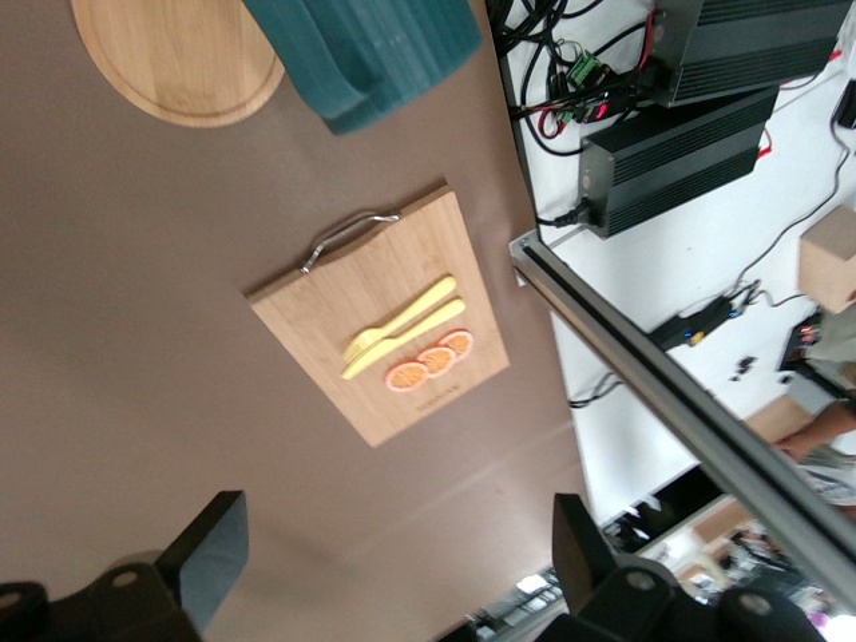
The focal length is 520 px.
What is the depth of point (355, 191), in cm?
51.0
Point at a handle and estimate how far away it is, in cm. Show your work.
Location: (447, 284)
Edge pixels: (384, 333), (455, 278)
Span in the image = √((455 − 384)² + (333 − 278)²) = 90 px
Physical span ≈ 10.6 cm
Depth = focal length × physical span / span in the image = 520 × 10.6 / 90 = 61.2 cm
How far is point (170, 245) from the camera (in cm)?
46.1
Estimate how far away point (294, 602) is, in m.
0.985
